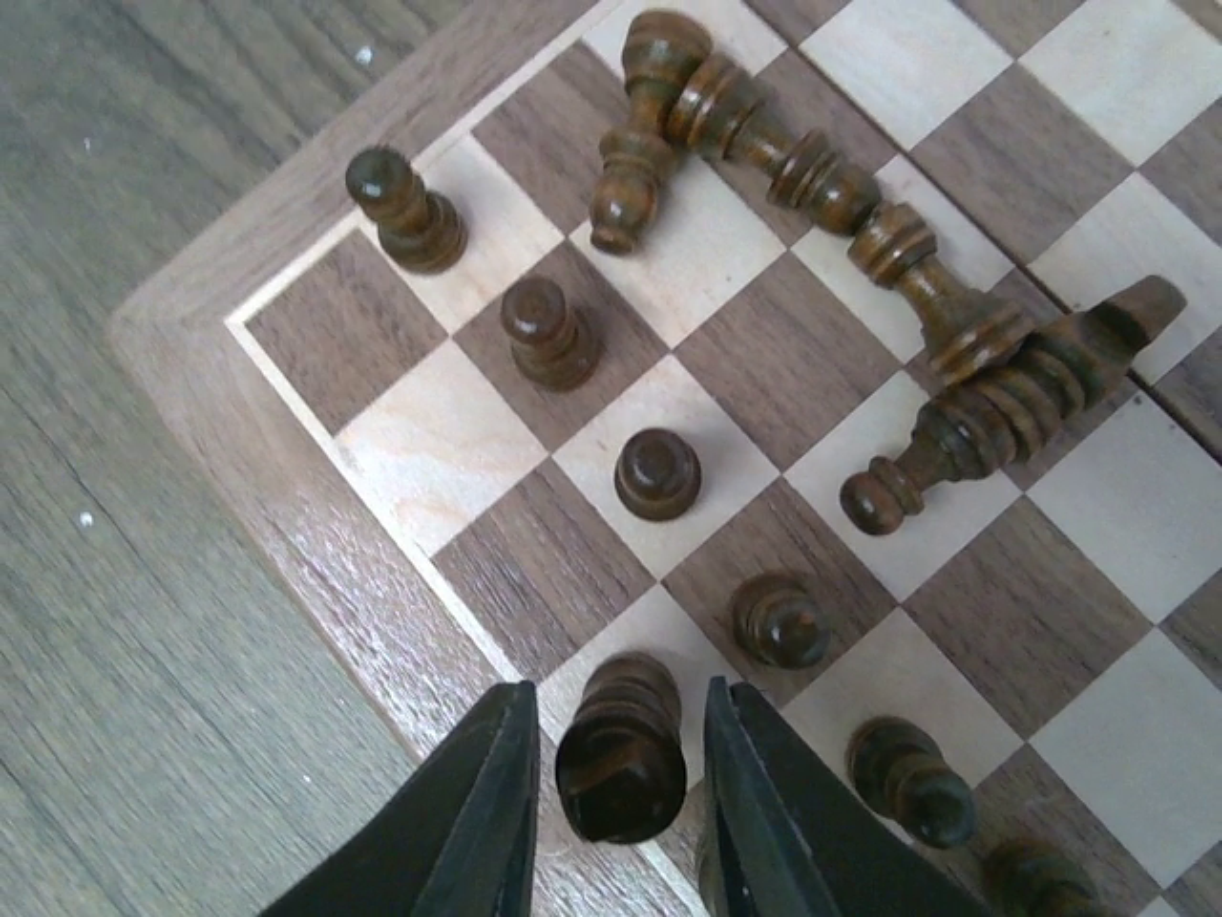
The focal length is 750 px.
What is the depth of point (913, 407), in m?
0.135
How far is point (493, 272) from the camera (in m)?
0.145
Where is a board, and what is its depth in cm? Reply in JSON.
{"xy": [430, 501], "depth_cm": 14.0}
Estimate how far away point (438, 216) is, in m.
0.137
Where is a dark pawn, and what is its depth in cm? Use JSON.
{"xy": [621, 772], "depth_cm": 8.4}
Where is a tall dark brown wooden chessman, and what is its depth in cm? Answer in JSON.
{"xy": [990, 421], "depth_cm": 11.8}
